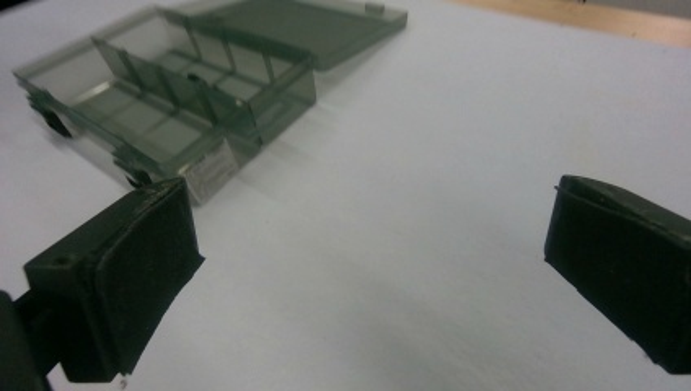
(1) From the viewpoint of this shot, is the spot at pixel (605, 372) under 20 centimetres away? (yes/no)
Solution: yes
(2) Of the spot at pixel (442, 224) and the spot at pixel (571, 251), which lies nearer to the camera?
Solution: the spot at pixel (571, 251)
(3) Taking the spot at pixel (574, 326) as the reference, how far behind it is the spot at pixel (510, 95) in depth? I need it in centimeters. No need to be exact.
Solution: 11 centimetres
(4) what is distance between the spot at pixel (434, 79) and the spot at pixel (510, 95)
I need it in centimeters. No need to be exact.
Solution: 6 centimetres
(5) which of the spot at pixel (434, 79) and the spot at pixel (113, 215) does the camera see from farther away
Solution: the spot at pixel (434, 79)
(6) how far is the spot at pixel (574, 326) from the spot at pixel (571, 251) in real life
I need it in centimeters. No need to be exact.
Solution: 10 centimetres
